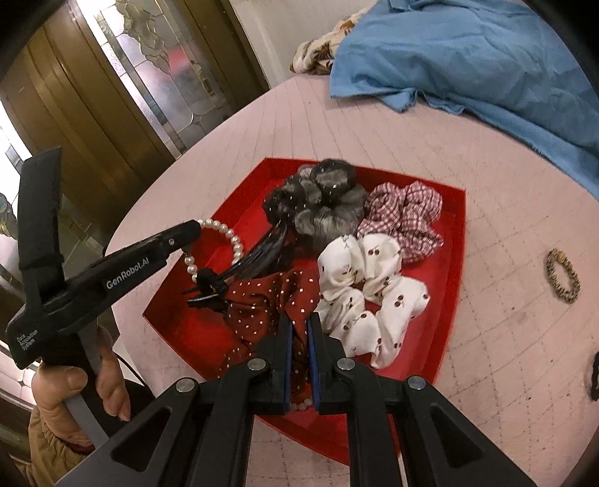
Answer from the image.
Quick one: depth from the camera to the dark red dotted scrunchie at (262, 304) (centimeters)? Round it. Its depth is about 14 centimeters.
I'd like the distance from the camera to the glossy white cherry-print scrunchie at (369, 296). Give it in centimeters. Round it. Estimated at 16 centimeters.
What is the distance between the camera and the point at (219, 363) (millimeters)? 175 millimeters or so.
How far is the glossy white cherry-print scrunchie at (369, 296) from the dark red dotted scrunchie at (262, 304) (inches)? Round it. They're about 3 inches apart.
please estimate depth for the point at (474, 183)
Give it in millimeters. Depth: 206 millimeters.
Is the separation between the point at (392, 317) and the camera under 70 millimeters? no
